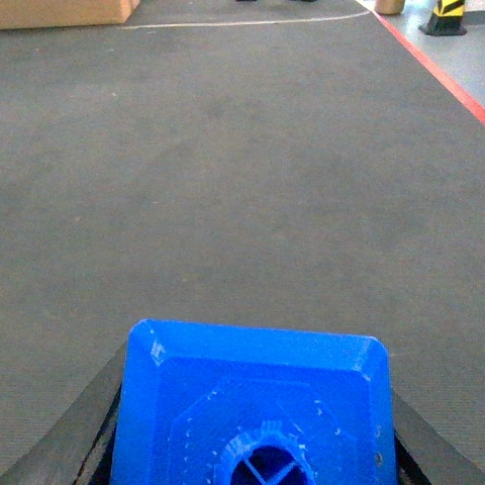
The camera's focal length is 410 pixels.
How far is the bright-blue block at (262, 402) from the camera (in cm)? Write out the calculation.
Actual size: about 4.5 cm
Opposite edges: (119, 402), (391, 402)
Size in the image = 391 - 119 = 272 px
Depth = focal length * actual size / size in the image = 410 * 4.5 / 272 = 6.8 cm
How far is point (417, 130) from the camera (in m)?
0.65
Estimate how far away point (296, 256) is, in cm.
44.7
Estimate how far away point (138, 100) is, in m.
0.80
